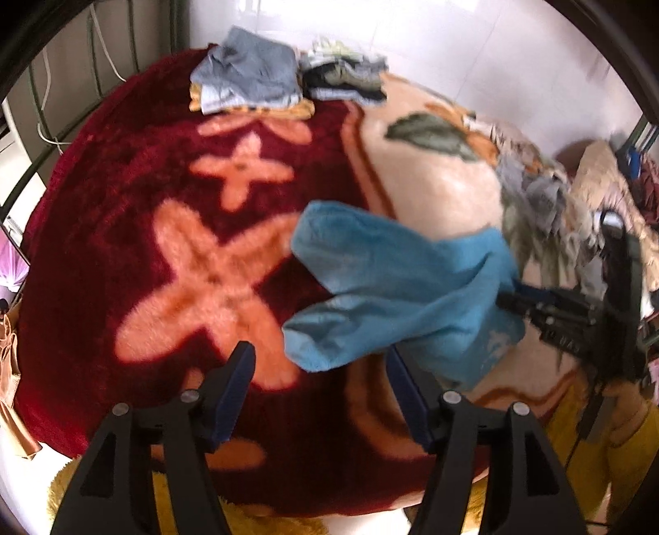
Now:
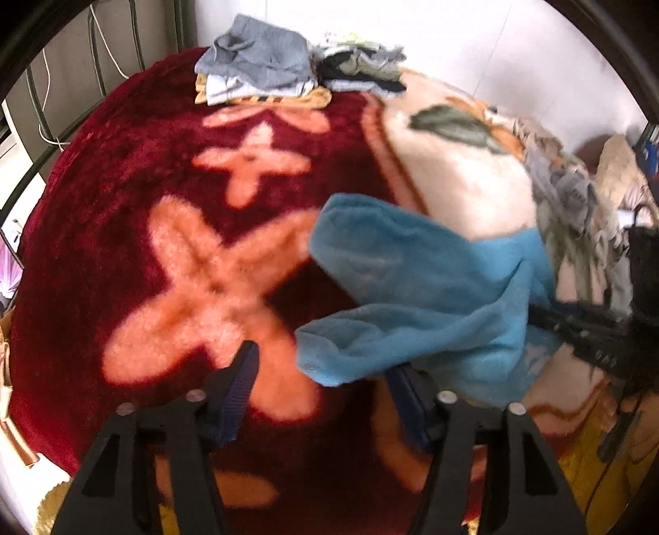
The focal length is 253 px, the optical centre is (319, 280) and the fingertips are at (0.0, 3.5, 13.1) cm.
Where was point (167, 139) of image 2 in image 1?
[165, 147]
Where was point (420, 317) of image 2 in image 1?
[386, 306]
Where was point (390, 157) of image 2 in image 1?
[365, 166]
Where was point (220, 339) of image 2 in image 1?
[217, 321]
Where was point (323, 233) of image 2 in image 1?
[303, 235]
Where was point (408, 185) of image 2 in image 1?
[379, 192]
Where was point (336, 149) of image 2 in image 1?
[317, 159]
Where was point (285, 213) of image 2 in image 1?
[271, 217]
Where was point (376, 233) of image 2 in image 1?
[348, 235]
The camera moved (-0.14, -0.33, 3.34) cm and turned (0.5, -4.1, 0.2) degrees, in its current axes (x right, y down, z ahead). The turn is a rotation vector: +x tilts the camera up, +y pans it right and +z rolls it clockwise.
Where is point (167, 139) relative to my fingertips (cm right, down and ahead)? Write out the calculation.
Same point in image 1: (165, 147)
Lens distortion: significant, but it mostly cancels in the depth
Without the rotation = (165, 147) rotated by (-0.5, 4.1, -0.2) degrees = (189, 155)
Parallax in x = 189 - 167 = 22 px
Pixels from centre = 189 - 319 = -130 px
Depth = (focal length * move right - pixels from centre * move ahead) / parallax = (253 * (-0.14) - (-130) * 3.34) / 22 = (-35.42 - (-434.2)) / 22 = 398.78 / 22 = 18.1 cm
Right of the camera: about -14.5 cm
Down from the camera: about -13.4 cm
From the fingertips = (right, down, depth) - fingertips = (-14.5, -13.4, 18.1) - (0.0, 3.5, 13.1) = (-14.5, -16.9, 5.0) cm
Between the fingers? no
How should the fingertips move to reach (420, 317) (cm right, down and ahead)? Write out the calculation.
Same point in image 1: (386, 306)
Lens distortion: too large to triangulate
Depth: about 14.3 cm
Right of the camera: about 6.1 cm
Down from the camera: about 2.3 cm
From the fingertips = (right, down, depth) - fingertips = (6.1, 2.3, 14.3) - (0.0, 3.5, 13.1) = (6.1, -1.2, 1.2) cm
Between the fingers? no
